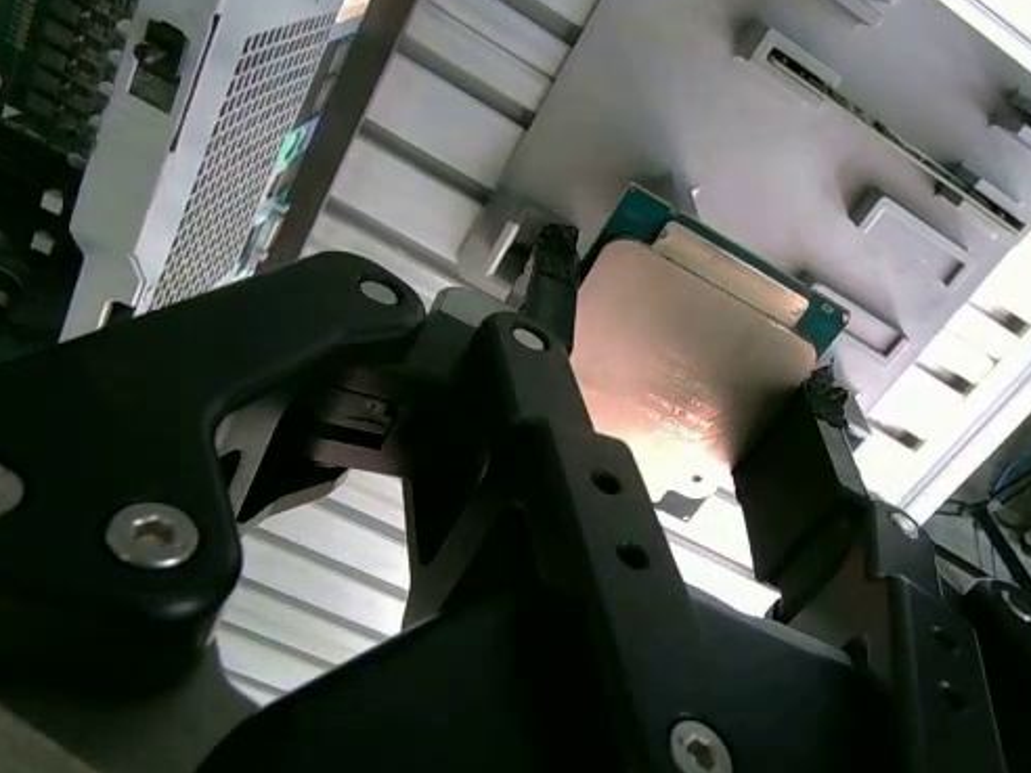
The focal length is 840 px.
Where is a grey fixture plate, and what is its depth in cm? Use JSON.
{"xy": [669, 91], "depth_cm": 35.1}
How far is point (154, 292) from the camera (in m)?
0.245
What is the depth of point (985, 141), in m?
0.360
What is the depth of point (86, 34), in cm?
32.3
